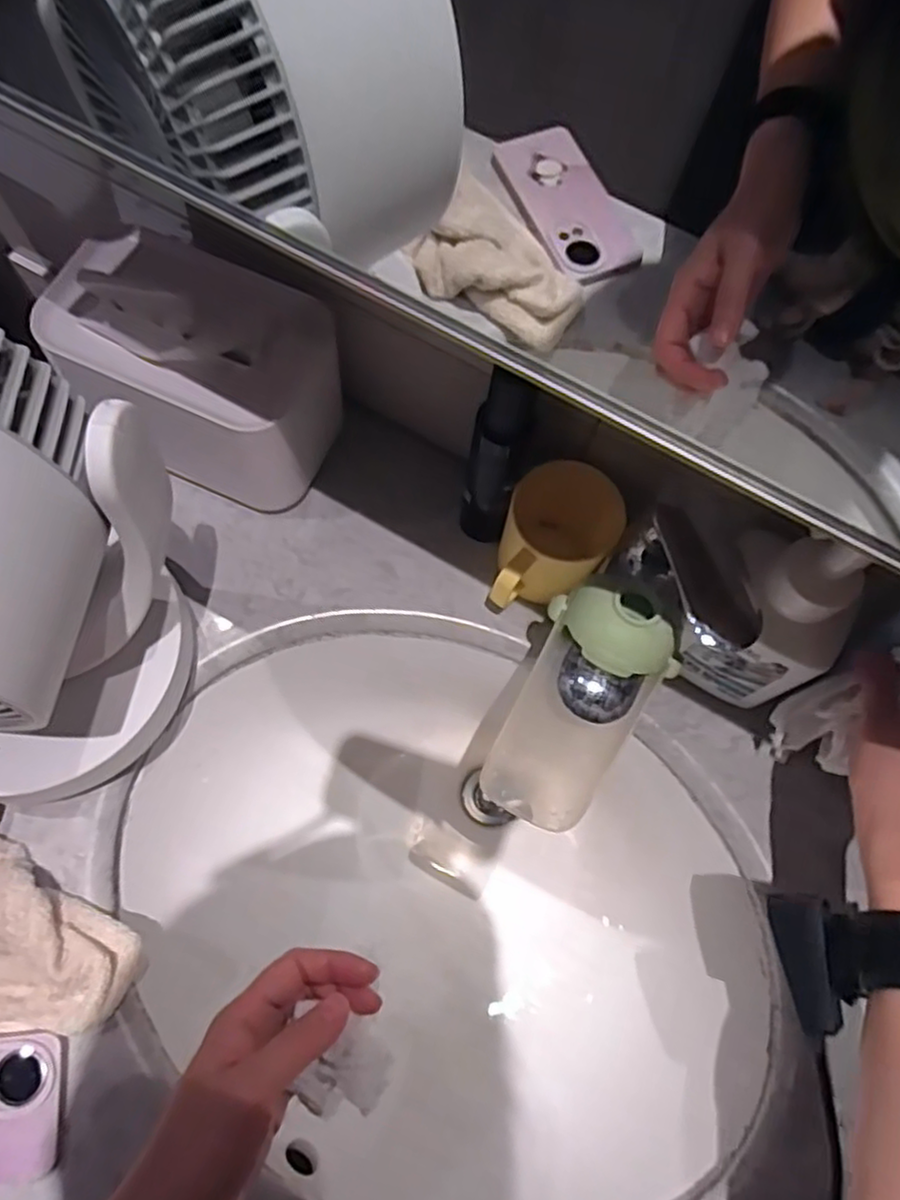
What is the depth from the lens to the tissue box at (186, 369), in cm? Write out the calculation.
Edge pixels: (41, 294), (338, 431)
Actual span parallel to the image plane ≈ 24.1 cm
Span in the image = √((338 − 41)² + (431 − 294)²) = 327 px
Focal length ≈ 690 px
Depth = focal length × actual span / span in the image = 690 × 24.1 / 327 = 50.9 cm
